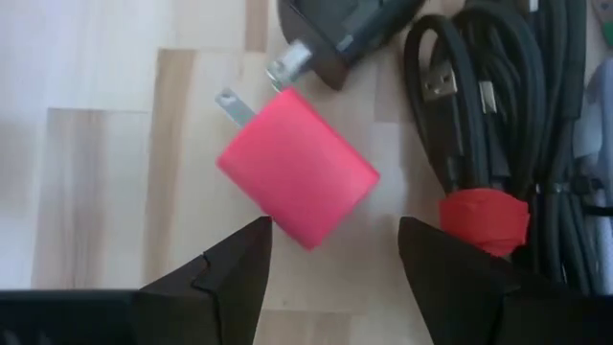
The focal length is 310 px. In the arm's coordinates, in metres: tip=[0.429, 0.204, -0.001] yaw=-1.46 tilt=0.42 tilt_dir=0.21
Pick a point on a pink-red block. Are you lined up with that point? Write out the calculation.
Pink-red block: at (298, 182)
Going straight down, the gripper lands at: (337, 227)
Gap right in the image ~ -0.011 m
Gap up in the image ~ 0.014 m
Image right, in the arm's axes = (cos(yaw), sin(yaw)) = (cos(-1.46), sin(-1.46)) = (0.111, -0.994)
Image up, in the arm's axes = (-sin(yaw), cos(yaw)) = (0.994, 0.111)
Move = gap right * image right + gap up * image up = -0.011 * (0.111, -0.994) + 0.014 * (0.994, 0.111) = (0.013, 0.012) m
New position = tip + move = (0.429, 0.204) + (0.013, 0.012) = (0.442, 0.216) m
Distance to move = sqrt(0.013**2 + 0.012**2) = 0.018 m
Lined up (within 0.02 m)? 0.018 < 0.02, so yes
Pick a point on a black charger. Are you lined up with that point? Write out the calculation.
Black charger: at (346, 28)
Going straight down, the gripper lands at: (337, 227)
Gap right in the image ~ 0.002 m
Gap up in the image ~ 0.060 m
Image right, in the arm's axes = (cos(yaw), sin(yaw)) = (cos(-1.46), sin(-1.46)) = (0.111, -0.994)
Image up, in the arm's axes = (-sin(yaw), cos(yaw)) = (0.994, 0.111)
Move = gap right * image right + gap up * image up = 0.002 * (0.111, -0.994) + 0.060 * (0.994, 0.111) = (0.060, 0.005) m
New position = tip + move = (0.429, 0.204) + (0.060, 0.005) = (0.489, 0.209) m
Distance to move = sqrt(0.060**2 + 0.005**2) = 0.060 m
Lined up (within 0.02 m)? 0.060 >= 0.02, so no
